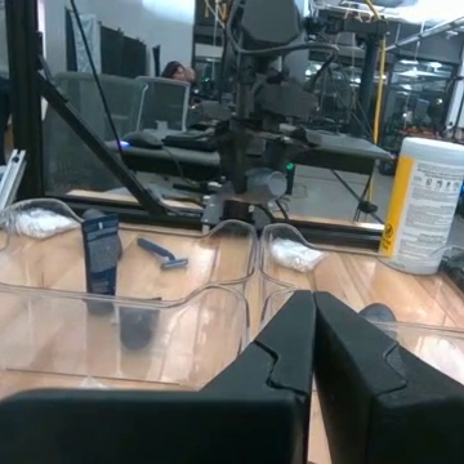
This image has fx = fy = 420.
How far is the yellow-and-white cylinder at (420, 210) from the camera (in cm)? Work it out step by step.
True size ≈ 21.4 cm
Edges: (405, 271), (438, 141)
Size in pixels = √((438 - 405)² + (271 - 141)²) = 134 px
Distance = focal length · true size / size in pixels = 420 · 21.4 / 134 = 67.1 cm
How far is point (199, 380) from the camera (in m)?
0.358
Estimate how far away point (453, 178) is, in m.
0.647
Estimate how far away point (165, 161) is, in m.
1.135
